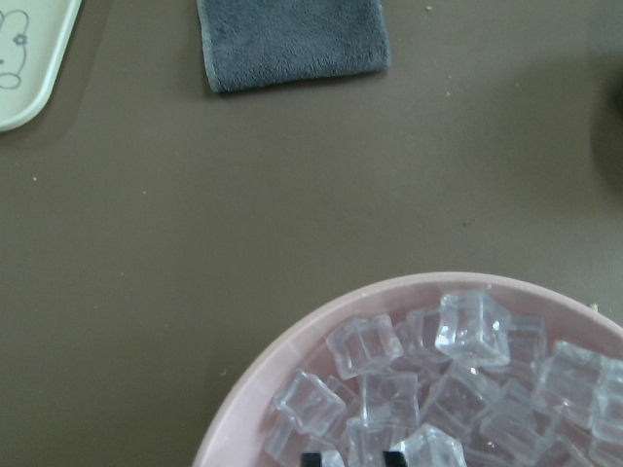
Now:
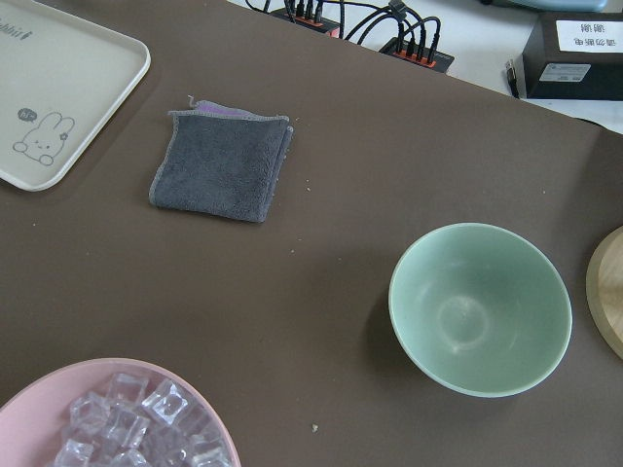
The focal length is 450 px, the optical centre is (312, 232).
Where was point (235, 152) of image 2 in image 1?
out of view
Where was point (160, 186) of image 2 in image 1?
[218, 58]
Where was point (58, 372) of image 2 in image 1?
[274, 346]
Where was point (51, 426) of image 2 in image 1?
[251, 447]
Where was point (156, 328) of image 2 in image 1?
[304, 258]
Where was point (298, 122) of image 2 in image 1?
out of view
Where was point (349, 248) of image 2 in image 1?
[523, 67]
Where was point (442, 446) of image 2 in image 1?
out of view
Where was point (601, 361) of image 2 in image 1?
out of view
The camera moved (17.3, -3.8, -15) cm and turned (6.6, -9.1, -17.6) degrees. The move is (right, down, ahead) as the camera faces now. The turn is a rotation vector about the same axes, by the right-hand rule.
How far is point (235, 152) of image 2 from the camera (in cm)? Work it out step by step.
Match in image 1: out of view, so can't triangulate
Depth by eye ≈ 47.4 cm
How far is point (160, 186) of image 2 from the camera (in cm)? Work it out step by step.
Match in image 1: (218, 58)
Lens distortion: small
Corrected for the turn = (218, 58) rotated by (-6.6, 9.1, 17.6) degrees = (338, 108)
Parallax in x = 338 − 160 = 178 px
Pixels from centre = 338 − 312 = 26 px
Depth = (focal length × move right − pixels from centre × move ahead) / parallax = (450 × 17.3 − 26 × (-15)) / 178 = (7785 − (-390)) / 178 = 8175 / 178 = 45.9 cm
